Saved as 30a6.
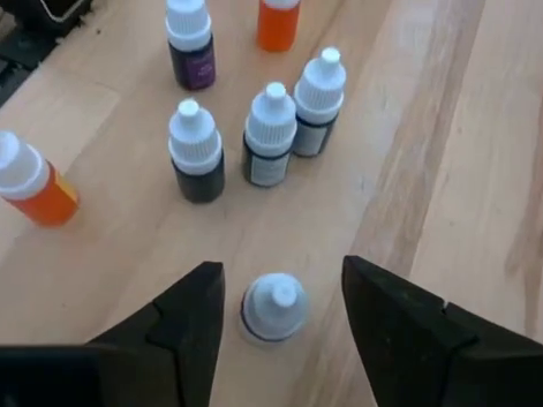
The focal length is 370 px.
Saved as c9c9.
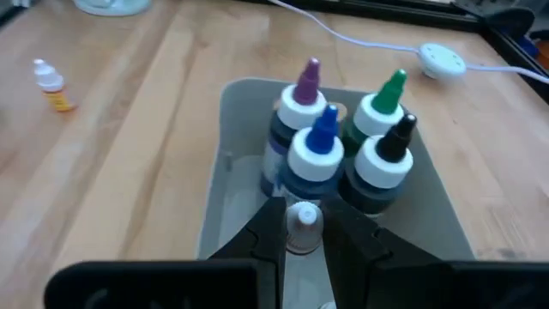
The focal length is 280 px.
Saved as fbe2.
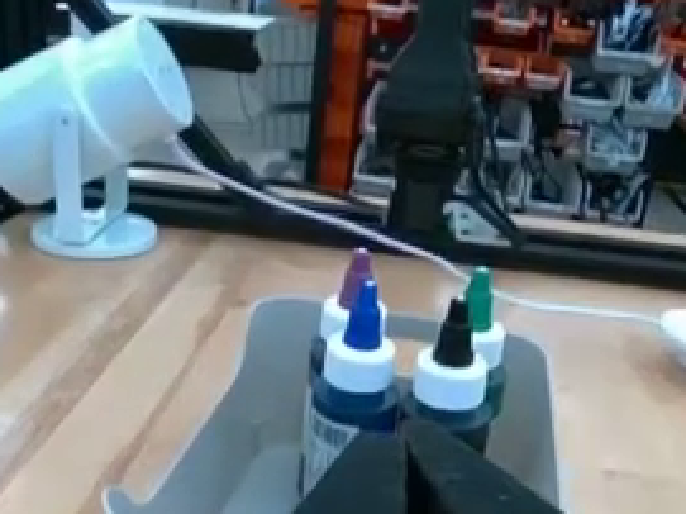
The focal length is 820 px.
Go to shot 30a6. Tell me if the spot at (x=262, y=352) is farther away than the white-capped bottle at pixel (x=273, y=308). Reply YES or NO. YES
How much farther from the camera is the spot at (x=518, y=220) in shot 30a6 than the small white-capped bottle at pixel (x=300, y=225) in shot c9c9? 6.3 centimeters
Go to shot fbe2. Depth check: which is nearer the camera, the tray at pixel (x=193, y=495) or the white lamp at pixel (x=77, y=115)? the tray
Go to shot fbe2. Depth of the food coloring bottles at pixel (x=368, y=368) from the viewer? 30.4 centimeters
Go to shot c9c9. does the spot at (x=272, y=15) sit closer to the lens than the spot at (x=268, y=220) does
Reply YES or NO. NO
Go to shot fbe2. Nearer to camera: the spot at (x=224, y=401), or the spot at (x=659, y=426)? the spot at (x=224, y=401)
